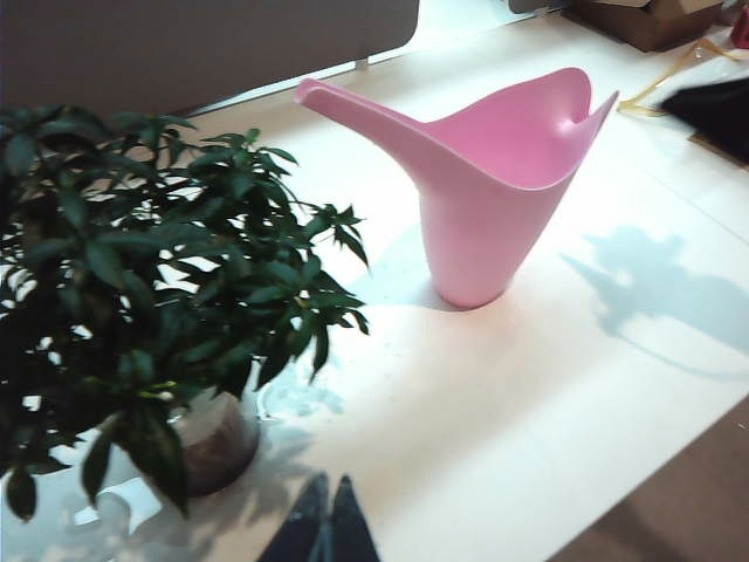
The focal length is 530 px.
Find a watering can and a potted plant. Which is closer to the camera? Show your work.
Watering can: pixel (479, 223), depth ≈ 45.7 cm
Potted plant: pixel (151, 281), depth ≈ 21.6 cm
Comparison: 21.6 < 45.7
Closer: potted plant
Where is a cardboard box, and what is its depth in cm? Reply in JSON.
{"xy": [657, 18], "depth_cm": 91.8}
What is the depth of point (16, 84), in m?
0.622
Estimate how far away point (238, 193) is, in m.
0.254
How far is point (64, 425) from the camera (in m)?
0.238
